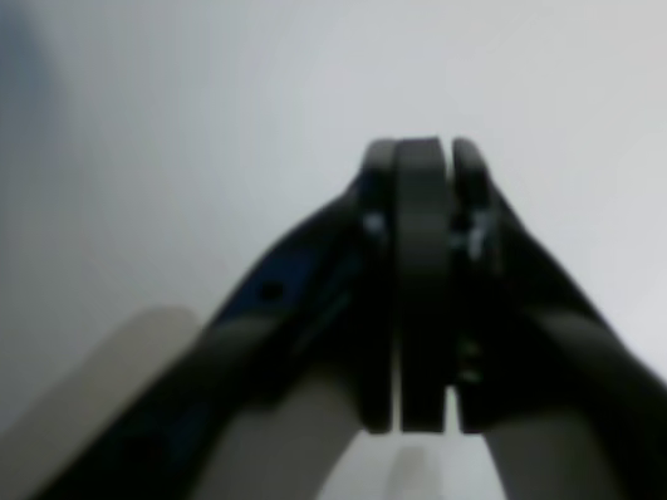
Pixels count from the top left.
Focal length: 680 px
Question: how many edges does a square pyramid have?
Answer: 8 edges

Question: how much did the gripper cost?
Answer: Can't tell from the photo.

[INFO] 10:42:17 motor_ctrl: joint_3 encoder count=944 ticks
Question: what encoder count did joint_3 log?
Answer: It logged 944 ticks.

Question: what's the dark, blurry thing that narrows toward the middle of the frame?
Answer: It looks like the robot's own gripper, with its fingers nearly together.

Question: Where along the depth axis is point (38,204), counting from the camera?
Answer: That's 26.6 cm.

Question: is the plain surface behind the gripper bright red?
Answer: No, it's a pale grey.

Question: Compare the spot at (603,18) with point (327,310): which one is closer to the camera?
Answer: Going with point (327,310).

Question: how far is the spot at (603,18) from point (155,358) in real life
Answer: Approximately 21.3 cm.

